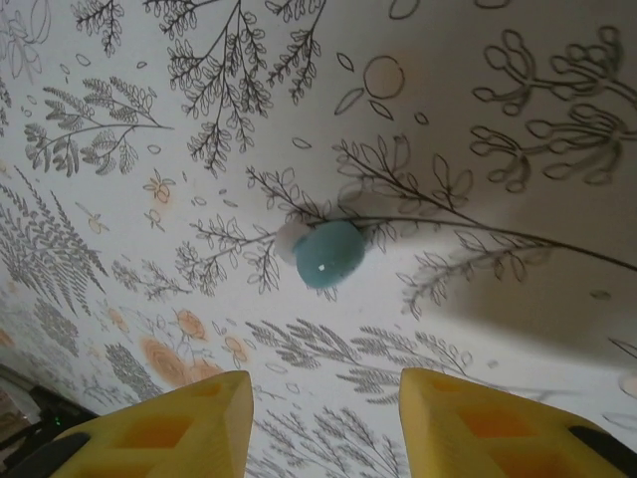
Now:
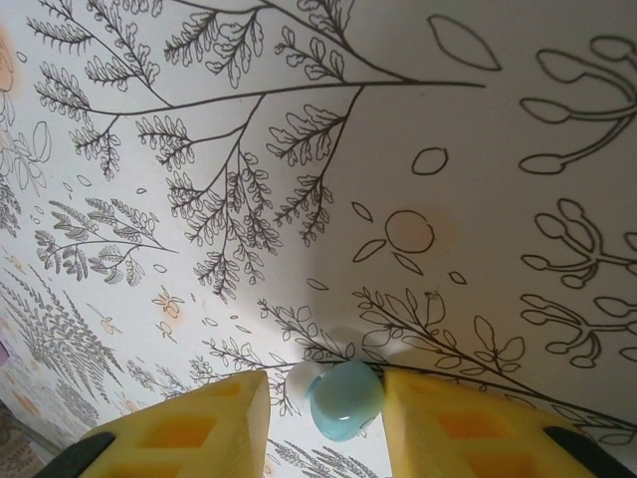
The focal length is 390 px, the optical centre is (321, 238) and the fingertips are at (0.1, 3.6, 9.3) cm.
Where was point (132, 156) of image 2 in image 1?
[135, 27]
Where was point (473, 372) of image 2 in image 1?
[429, 213]
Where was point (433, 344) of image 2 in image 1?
[398, 189]
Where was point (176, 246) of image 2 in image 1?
[172, 122]
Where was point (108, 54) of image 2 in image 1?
out of view
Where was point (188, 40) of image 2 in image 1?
out of view
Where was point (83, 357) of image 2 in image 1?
[66, 266]
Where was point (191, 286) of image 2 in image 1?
[183, 164]
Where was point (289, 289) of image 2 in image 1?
[276, 152]
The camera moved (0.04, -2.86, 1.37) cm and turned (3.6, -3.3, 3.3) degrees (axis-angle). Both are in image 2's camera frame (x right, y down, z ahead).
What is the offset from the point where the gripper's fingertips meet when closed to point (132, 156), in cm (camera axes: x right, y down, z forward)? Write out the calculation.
In image 1: (135, 27)
Lens distortion: small
With the camera's turn undone = (135, 27) rotated by (-3.6, 3.3, -3.3) degrees = (156, 72)
Disparity in y = 72 − 156 = -84 px
Pixels from centre = 72 − 238 = -166 px
Depth = (focal length × move down − pixels from centre × move ahead) / disparity = (390 × (-2.86) − (-166) × 1.37) / (-84) = (-1115.4 − (-227.42)) / (-84) = -887.98 / (-84) = 10.6 cm
Right of the camera = (x − centre x) × depth / focal length = (132 − 321) × 10.6 / 390 = -5.1 cm
Down from the camera = (y − centre y) × depth / focal length = (156 − 238) × 10.6 / 390 = -2.2 cm
Offset = (right, down, depth) − fingertips = (-5.1, -2.2, 10.6) − (0.1, 3.6, 9.3) = (-5.2, -5.8, 1.3) cm
If I closed now, would that point be between the fingertips? no
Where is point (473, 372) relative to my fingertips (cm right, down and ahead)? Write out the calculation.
In image 1: (429, 213)
Lens distortion: small
With the camera's turn undone = (429, 213) rotated by (-3.6, 3.3, -3.3) degrees = (452, 230)
Disparity in y = 230 − 372 = -142 px
Pixels from centre = 230 − 238 = -8 px
Depth = (focal length × move down − pixels from centre × move ahead) / disparity = (390 × (-2.86) − (-8) × 1.37) / (-142) = (-1115.4 − (-10.96)) / (-142) = -1104.44 / (-142) = 7.8 cm
Right of the camera = (x − centre x) × depth / focal length = (473 − 321) × 7.8 / 390 = 3.0 cm
Down from the camera = (y − centre y) × depth / focal length = (372 − 238) × 7.8 / 390 = 2.7 cm
Offset = (right, down, depth) − fingertips = (3.0, 2.7, 7.8) − (0.1, 3.6, 9.3) = (2.9, -0.9, -1.5) cm
If I closed now, would that point be between the fingertips? maybe
